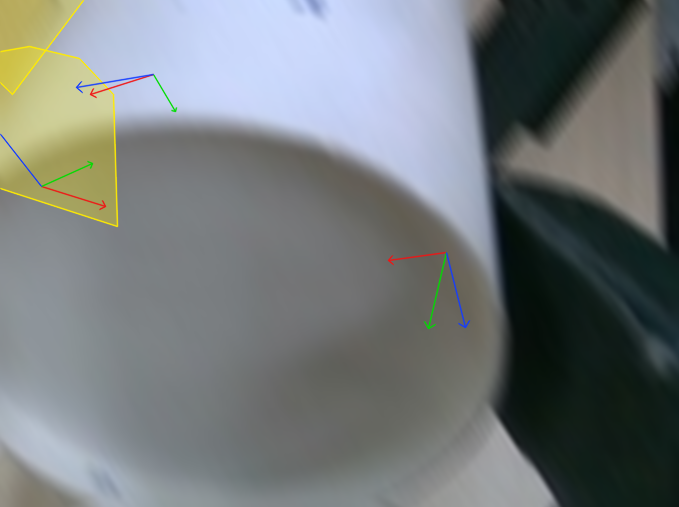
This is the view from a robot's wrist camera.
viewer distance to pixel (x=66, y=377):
3.6 in.
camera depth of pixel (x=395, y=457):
3.8 in.
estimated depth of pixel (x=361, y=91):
3.2 in.
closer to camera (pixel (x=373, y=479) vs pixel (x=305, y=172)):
Pixel (x=305, y=172).
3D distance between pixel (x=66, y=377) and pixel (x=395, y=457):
1.3 in.
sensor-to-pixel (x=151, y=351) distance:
3.5 in.
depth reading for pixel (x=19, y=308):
3.4 in.
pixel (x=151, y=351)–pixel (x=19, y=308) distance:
0.5 in.
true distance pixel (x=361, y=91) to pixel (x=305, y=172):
0.4 in.
